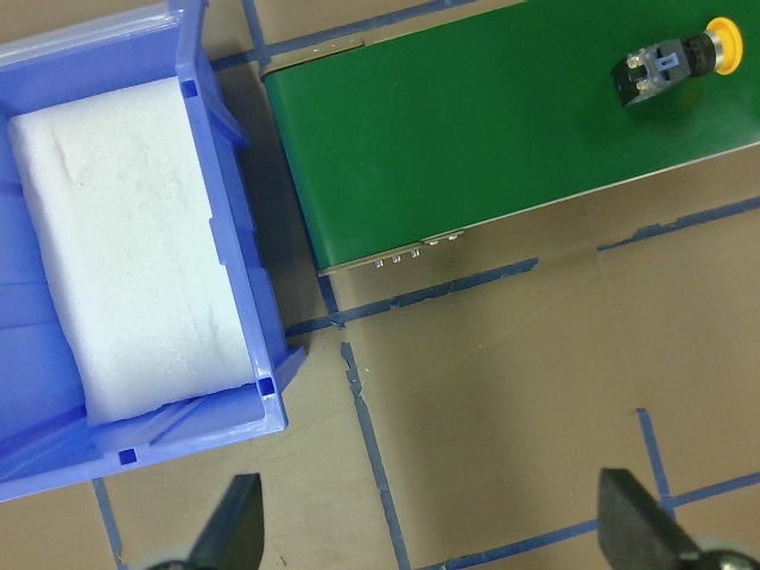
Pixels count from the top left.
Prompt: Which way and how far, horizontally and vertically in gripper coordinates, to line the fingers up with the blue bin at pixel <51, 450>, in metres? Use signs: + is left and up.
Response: [+0.252, -0.085]

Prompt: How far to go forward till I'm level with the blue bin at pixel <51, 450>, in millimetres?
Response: 228

